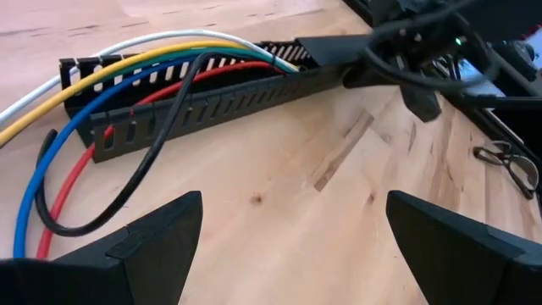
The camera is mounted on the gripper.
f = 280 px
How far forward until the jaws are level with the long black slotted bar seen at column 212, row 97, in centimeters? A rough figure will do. Looks like 11 cm.
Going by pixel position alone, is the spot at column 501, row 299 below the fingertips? Yes.
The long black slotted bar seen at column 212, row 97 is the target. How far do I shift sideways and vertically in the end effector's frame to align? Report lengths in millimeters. Shift 56 mm left and 26 mm up.
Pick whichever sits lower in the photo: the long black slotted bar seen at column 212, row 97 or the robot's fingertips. The robot's fingertips are lower in the photo.
